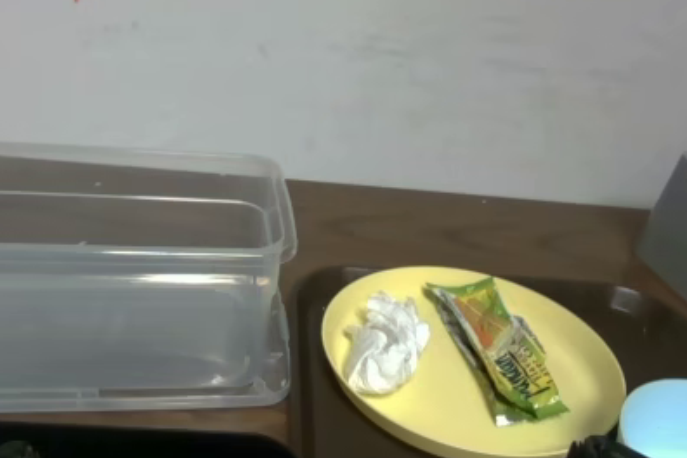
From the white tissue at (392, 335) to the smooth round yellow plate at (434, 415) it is 5.4 centimeters.
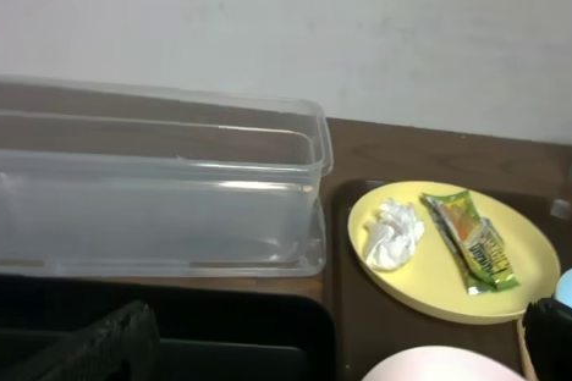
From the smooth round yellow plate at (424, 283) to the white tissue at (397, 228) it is 5.3 centimeters.
